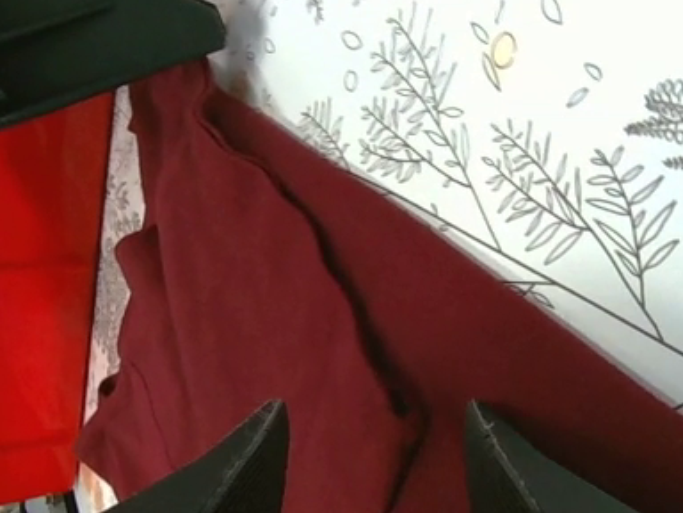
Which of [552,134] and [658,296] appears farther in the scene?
[552,134]

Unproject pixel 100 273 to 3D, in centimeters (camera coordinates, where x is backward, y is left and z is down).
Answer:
(-46.8, 15.8, 1.2)

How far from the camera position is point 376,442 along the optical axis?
0.170 m

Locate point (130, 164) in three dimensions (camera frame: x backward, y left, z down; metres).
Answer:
(-0.407, 0.118, -0.051)

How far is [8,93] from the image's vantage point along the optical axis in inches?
9.18

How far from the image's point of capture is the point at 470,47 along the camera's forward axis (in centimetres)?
16.1

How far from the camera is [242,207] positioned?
23.6 centimetres

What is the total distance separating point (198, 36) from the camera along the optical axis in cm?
24.3

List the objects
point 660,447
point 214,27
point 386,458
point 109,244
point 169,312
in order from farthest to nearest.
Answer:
point 109,244 > point 169,312 > point 214,27 > point 386,458 > point 660,447

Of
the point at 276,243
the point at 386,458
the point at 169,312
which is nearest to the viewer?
the point at 386,458

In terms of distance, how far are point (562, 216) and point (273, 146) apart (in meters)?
0.118

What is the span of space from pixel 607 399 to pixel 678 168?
42 mm

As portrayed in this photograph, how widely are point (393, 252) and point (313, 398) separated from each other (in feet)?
0.165

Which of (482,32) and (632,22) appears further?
(482,32)

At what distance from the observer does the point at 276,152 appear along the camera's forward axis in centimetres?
22.8

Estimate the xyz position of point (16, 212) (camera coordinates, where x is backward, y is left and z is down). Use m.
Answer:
(-0.425, 0.191, -0.025)

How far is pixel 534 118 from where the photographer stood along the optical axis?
143 millimetres

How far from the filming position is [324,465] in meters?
0.191

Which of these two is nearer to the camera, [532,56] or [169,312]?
[532,56]

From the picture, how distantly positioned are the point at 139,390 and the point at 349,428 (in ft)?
0.620

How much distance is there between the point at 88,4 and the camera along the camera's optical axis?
231 millimetres

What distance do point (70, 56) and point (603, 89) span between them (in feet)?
0.575

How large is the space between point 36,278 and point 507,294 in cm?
38.2
